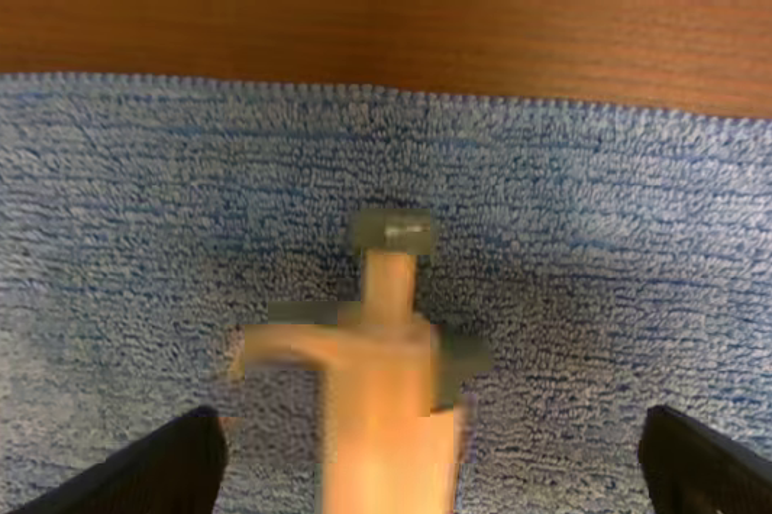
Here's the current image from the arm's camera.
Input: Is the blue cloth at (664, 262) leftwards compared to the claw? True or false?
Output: False
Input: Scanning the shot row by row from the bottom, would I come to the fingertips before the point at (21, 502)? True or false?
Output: False
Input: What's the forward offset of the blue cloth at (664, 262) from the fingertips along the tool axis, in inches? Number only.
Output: 1.3
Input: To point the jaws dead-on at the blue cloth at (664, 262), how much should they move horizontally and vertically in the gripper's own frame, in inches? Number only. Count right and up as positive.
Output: (2.2, 1.0)
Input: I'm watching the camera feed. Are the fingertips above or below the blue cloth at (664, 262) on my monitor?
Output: Below
